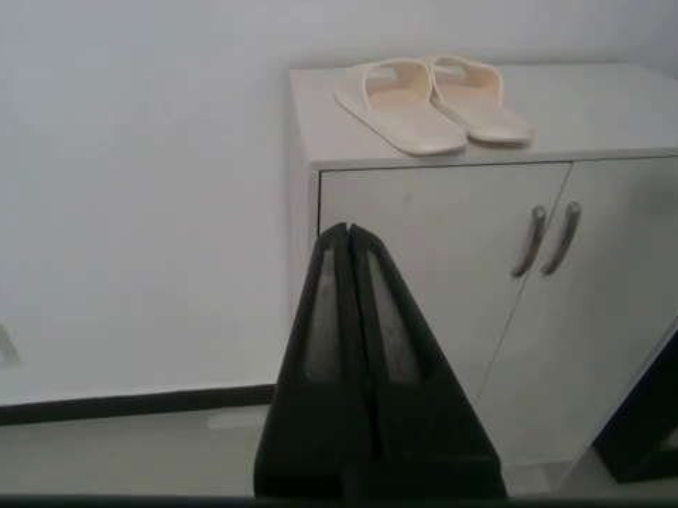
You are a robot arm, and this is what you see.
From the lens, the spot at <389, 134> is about 0.361 m away.
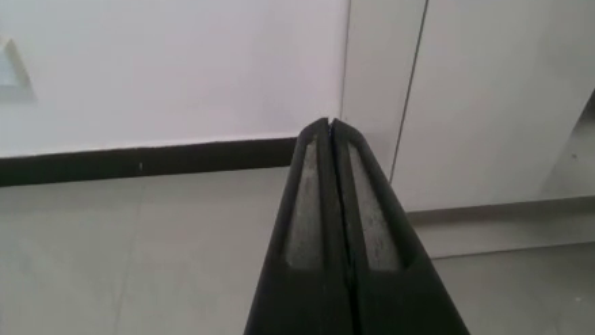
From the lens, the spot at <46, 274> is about 0.612 m away.
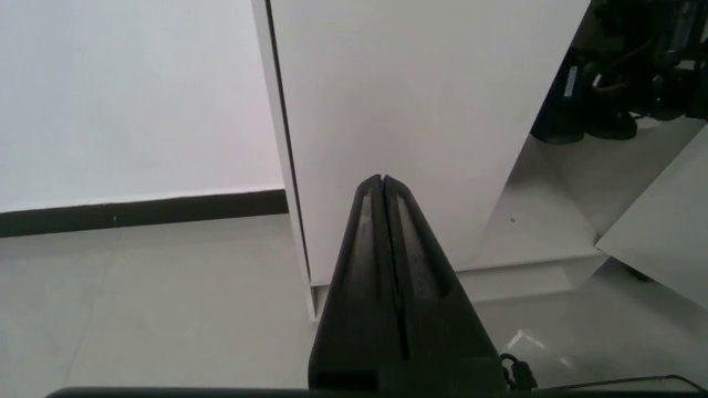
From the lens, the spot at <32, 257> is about 0.583 m away.
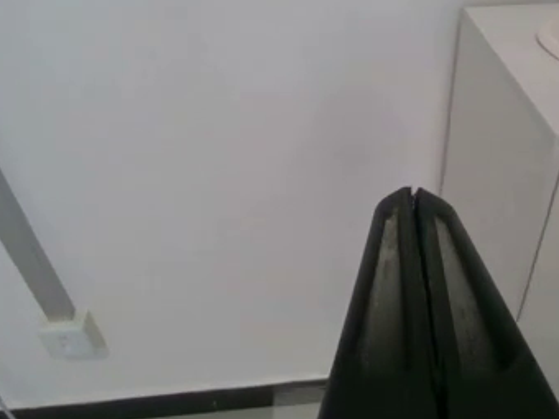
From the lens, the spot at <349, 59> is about 0.518 m away.
